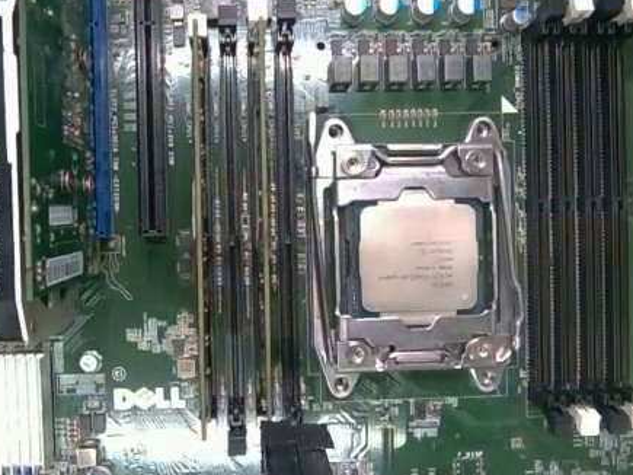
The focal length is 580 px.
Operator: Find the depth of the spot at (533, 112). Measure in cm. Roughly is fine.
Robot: Approx. 22 cm.
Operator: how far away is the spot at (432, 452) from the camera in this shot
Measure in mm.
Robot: Approx. 225 mm.
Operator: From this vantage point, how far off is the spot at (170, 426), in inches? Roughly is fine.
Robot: Approx. 8 in.
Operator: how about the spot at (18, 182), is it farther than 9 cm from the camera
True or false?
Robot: True.
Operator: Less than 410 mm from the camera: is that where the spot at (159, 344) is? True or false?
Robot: True.
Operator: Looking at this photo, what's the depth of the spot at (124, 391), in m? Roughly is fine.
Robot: Approx. 0.21 m.
